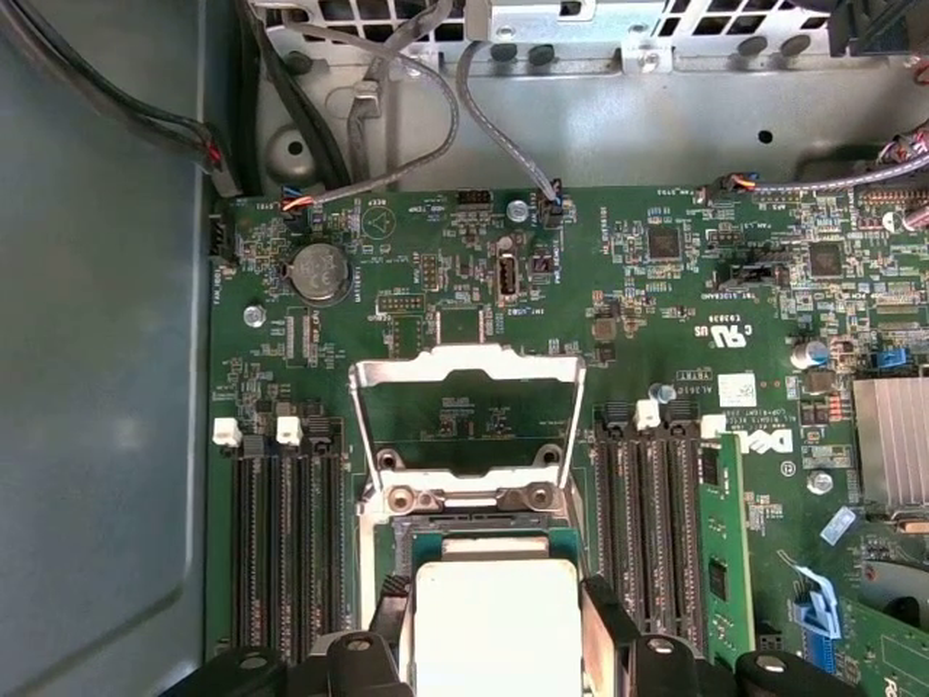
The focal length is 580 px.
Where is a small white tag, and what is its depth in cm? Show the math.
Pixel: (736, 385)
Endpoints: (719, 390), (755, 390)
Apparent size = 755 − 719 = 36 px
Actual size ≈ 1.3 cm
Distance = focal length × actual size / apparent size = 580 × 1.3 / 36 = 20.9 cm
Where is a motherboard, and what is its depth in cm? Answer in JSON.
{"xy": [791, 478], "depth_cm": 19.7}
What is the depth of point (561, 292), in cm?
20.4
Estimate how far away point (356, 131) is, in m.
0.22
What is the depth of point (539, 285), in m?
0.20
